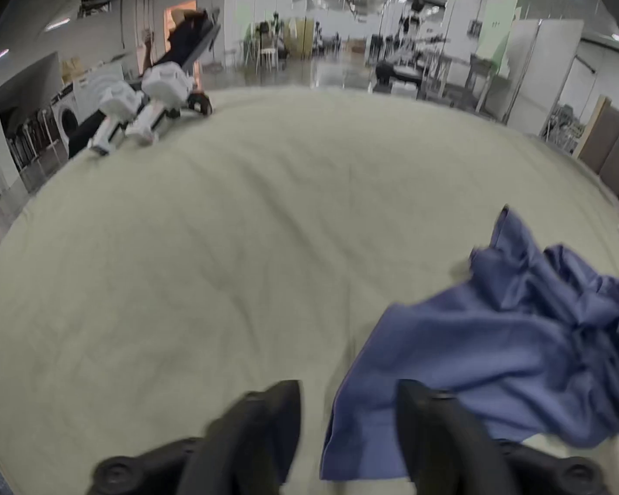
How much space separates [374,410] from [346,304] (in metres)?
0.080

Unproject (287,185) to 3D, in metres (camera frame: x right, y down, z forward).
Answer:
(-0.027, -0.074, 0.291)

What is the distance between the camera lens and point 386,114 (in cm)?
51.9

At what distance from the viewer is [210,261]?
0.694 ft

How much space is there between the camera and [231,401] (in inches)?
5.21

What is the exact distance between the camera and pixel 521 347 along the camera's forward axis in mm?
128

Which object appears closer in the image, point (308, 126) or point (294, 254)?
point (294, 254)

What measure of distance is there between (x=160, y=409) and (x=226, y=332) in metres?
0.076

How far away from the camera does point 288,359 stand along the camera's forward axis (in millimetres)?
152

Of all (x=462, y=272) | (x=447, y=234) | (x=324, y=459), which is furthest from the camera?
(x=447, y=234)

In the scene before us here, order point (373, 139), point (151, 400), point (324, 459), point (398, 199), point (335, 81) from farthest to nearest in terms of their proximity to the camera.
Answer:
point (335, 81), point (373, 139), point (398, 199), point (151, 400), point (324, 459)

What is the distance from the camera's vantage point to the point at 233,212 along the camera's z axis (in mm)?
257

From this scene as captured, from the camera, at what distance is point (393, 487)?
0.090m

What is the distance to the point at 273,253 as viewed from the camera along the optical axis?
0.216 meters

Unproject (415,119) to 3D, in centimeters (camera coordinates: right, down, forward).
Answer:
(24.5, -32.3, 51.7)

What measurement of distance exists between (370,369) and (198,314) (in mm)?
132

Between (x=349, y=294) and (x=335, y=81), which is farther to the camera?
(x=335, y=81)

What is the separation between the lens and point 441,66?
2881 millimetres

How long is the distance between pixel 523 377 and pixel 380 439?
0.121 metres

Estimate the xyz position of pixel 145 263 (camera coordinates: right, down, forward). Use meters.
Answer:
(-0.164, 0.011, 0.213)

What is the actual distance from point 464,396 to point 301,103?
25.89 inches

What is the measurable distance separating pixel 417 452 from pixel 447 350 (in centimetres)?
9.3

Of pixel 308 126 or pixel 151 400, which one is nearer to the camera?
pixel 151 400
